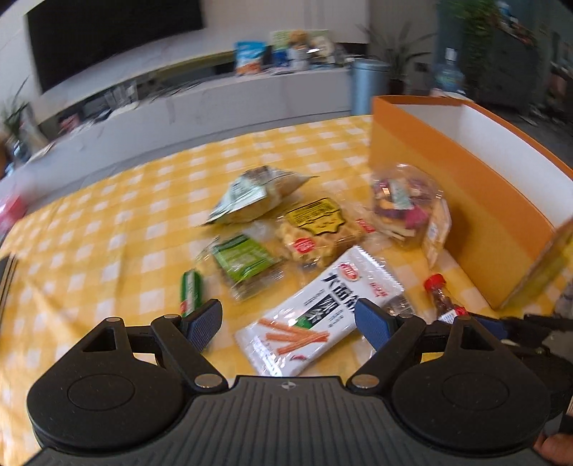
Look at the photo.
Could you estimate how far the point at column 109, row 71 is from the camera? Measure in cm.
Approximately 116.0 centimetres.
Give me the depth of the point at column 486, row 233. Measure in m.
The point at column 486, row 233 sits about 0.193 metres away.
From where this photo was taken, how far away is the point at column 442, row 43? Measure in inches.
Close to 61.5 inches.
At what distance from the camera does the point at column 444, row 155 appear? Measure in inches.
The camera is 8.7 inches from the point at column 444, row 155.
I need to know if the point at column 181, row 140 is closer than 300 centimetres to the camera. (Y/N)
Y
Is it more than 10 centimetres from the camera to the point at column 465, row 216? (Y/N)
Y
